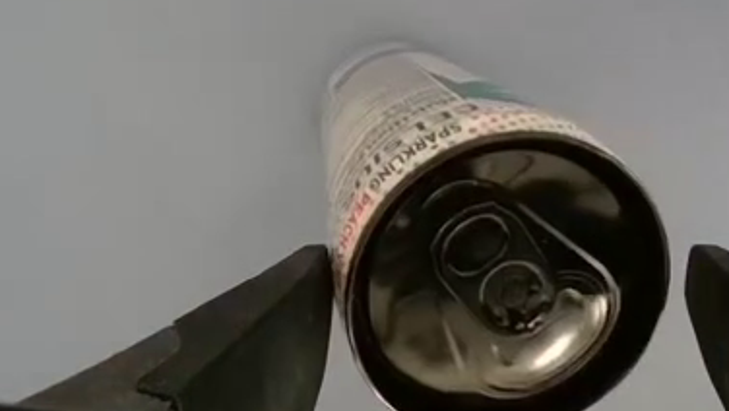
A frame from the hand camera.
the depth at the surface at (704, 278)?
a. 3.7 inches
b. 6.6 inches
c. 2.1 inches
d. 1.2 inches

a. 3.7 inches

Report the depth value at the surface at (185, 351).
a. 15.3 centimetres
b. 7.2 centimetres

b. 7.2 centimetres

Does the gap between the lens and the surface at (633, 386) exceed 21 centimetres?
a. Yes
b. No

a. Yes

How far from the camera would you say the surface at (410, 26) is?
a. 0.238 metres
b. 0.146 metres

a. 0.238 metres

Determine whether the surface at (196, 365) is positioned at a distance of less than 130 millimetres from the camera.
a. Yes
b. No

a. Yes

